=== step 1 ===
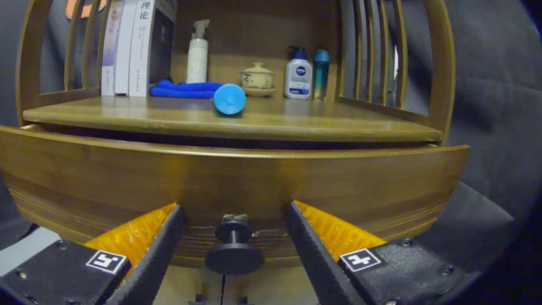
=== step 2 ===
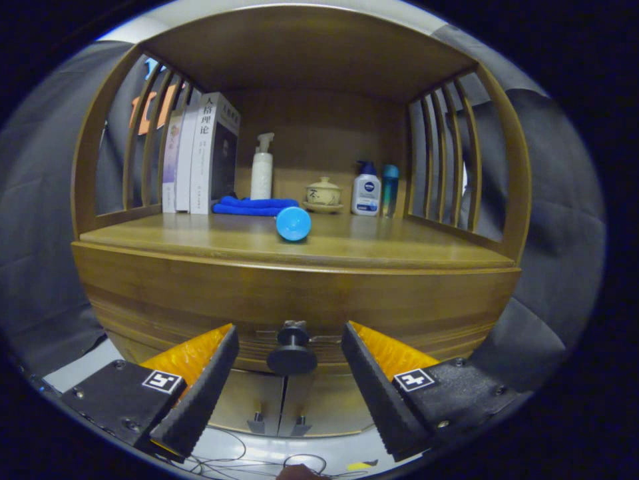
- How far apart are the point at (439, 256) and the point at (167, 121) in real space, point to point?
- About 483 millimetres
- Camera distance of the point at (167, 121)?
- About 259 millimetres
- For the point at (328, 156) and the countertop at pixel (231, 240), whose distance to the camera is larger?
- The point at (328, 156)
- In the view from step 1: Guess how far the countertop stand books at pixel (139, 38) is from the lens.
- About 270 millimetres
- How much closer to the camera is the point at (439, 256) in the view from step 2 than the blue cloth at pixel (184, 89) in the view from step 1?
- 155 millimetres
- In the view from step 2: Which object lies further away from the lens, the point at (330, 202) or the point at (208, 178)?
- The point at (330, 202)
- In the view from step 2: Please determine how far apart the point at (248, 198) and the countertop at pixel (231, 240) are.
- About 304 millimetres
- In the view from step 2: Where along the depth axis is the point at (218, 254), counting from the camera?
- About 145 millimetres
